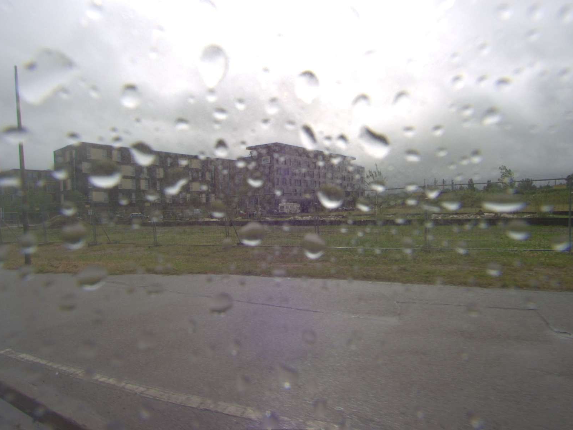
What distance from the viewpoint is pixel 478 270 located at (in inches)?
277

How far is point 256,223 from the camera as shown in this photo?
35.1 m

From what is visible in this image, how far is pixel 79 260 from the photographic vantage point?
10.7m

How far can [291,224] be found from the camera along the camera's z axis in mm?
32737

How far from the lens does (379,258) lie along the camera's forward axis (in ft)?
31.1

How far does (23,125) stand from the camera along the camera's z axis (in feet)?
32.1

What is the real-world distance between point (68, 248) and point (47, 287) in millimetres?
8877

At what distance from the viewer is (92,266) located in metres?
9.12

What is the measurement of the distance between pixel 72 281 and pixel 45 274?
1706mm

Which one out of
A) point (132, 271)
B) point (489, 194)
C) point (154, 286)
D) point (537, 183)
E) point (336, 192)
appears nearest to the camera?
point (154, 286)

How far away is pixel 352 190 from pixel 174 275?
6216 mm

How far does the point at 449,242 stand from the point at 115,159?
8050cm

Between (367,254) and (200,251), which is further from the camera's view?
(200,251)

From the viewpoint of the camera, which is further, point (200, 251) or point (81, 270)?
point (200, 251)

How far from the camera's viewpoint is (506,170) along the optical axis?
126 ft

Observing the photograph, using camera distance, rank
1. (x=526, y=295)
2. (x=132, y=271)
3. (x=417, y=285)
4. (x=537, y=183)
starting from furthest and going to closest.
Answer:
(x=537, y=183) → (x=132, y=271) → (x=417, y=285) → (x=526, y=295)

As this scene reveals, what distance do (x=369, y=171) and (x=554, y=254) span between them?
28.8 m

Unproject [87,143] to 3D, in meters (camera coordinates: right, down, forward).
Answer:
(-42.53, -14.74, 74.80)

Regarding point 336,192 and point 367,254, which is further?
point 336,192

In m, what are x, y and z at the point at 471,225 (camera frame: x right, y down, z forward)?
(12.77, 0.68, 24.49)

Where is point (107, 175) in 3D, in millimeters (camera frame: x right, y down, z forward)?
(-39948, -8506, 77673)

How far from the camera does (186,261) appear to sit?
960 cm

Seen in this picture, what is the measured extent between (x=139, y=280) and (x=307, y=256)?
490 cm
